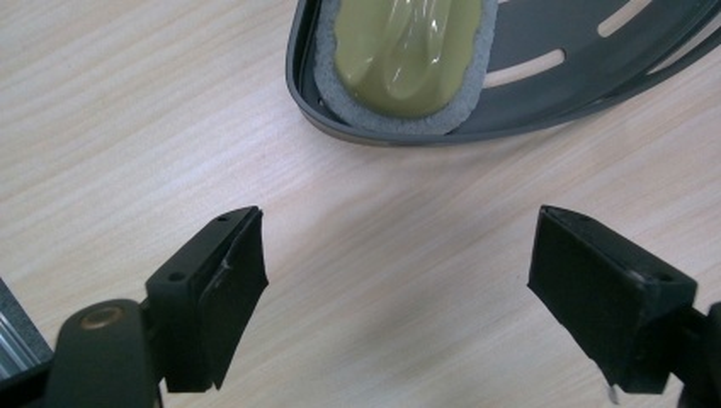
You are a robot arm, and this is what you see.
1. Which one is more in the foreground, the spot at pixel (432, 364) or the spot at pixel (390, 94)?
The spot at pixel (390, 94).
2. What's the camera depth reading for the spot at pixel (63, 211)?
18.6 centimetres.
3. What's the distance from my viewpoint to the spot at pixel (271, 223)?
19.3 centimetres.
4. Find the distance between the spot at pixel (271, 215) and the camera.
19.3 centimetres.
